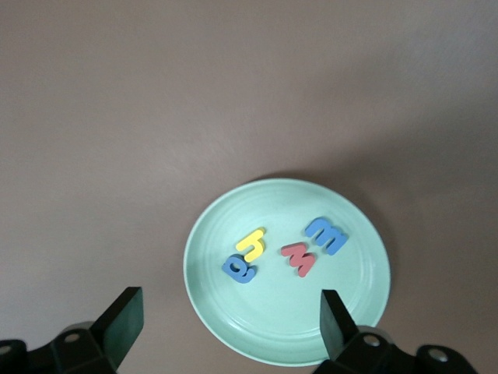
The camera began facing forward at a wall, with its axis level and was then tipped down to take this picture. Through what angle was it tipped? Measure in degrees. 75 degrees
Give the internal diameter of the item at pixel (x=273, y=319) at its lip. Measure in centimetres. 19.0 cm
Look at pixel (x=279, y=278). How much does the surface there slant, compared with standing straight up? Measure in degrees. 87 degrees
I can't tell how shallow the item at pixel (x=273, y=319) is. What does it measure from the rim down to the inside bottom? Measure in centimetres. 1.9 cm
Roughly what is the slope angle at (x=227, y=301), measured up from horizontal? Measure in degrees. 19 degrees
